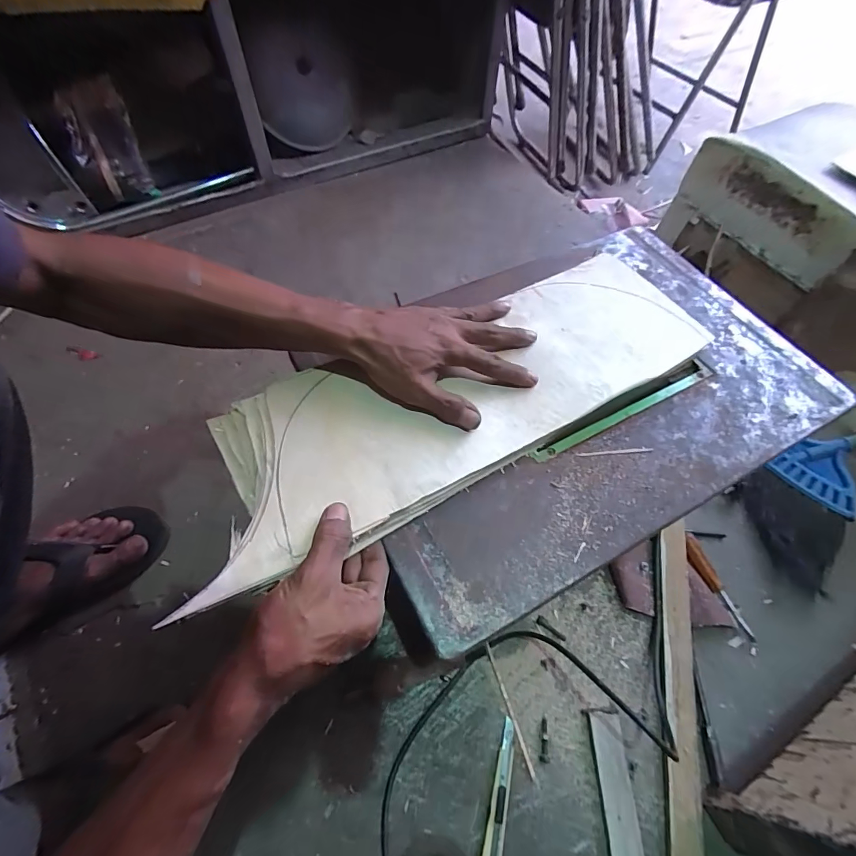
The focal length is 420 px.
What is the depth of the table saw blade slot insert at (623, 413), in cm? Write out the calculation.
Opposite edges: (536, 461), (705, 366)
Real span ≈ 19.2 cm
Span in the image = √((705 - 536)² + (461 - 366)²) = 194 px
Distance from the camera = focal length · real span / span in the image = 420 · 19.2 / 194 = 41.6 cm
